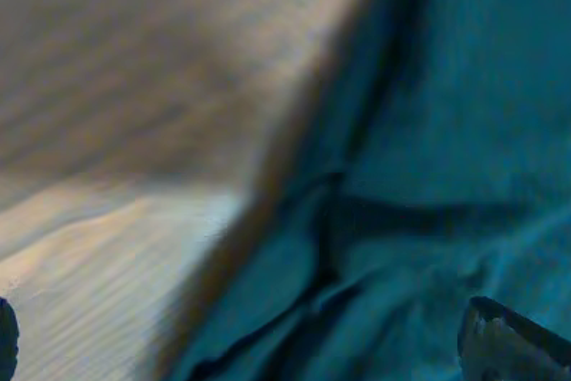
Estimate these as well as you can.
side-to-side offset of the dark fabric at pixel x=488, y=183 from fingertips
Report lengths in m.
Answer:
About 0.094 m to the right.
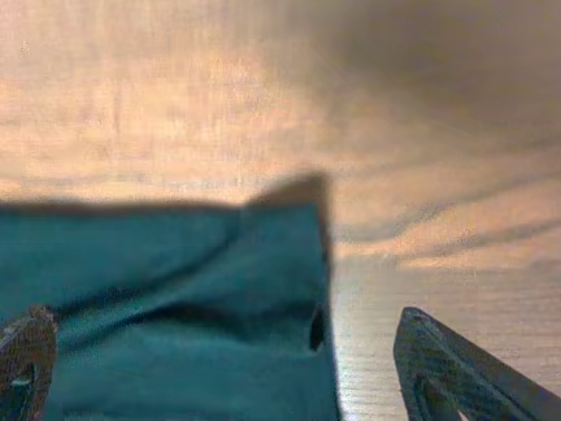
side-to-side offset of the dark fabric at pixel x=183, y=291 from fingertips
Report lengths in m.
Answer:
About 0.026 m to the left.
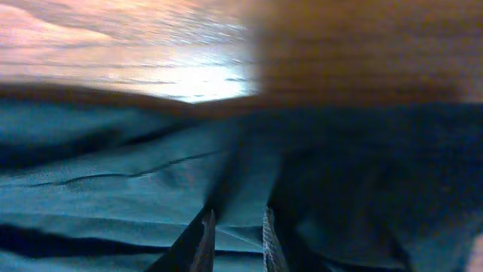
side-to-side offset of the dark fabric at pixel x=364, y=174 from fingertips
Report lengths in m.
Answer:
About 0.044 m to the right.
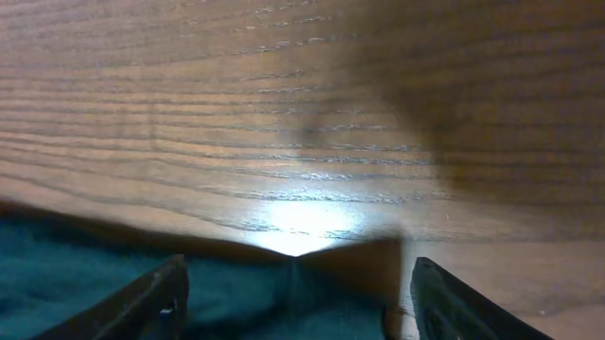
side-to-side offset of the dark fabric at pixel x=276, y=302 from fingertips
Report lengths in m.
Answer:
About 0.012 m to the left.
